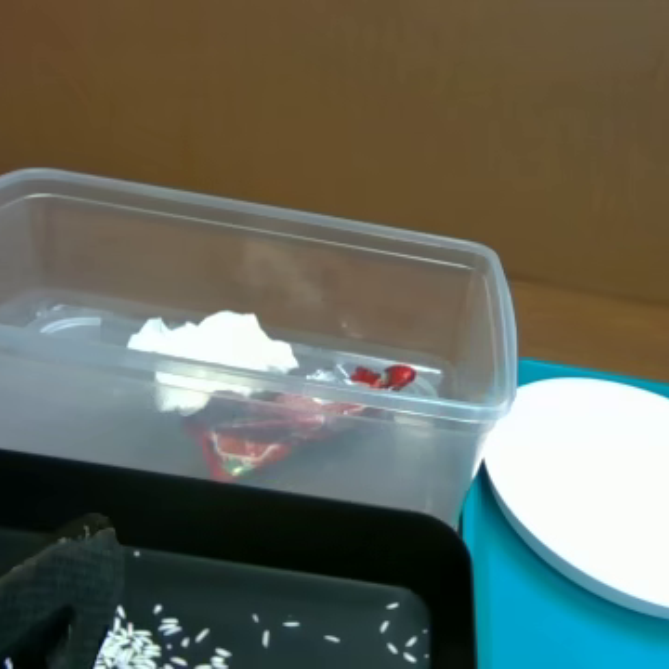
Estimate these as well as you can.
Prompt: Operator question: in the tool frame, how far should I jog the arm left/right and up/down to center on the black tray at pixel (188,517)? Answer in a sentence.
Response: Aligning the claw with the black tray at pixel (188,517) in the end effector's frame takes 10.0 centimetres left and 11.9 centimetres down.

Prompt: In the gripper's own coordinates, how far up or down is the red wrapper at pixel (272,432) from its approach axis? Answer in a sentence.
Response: The up/down move of the end effector in its own frame that lines it up with the red wrapper at pixel (272,432) is 7.8 centimetres down.

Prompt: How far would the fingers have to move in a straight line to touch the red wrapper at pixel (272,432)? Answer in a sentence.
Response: The fingertips are 17.3 centimetres from the red wrapper at pixel (272,432).

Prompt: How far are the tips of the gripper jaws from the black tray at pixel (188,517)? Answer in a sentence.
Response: The gap is 20.5 centimetres.

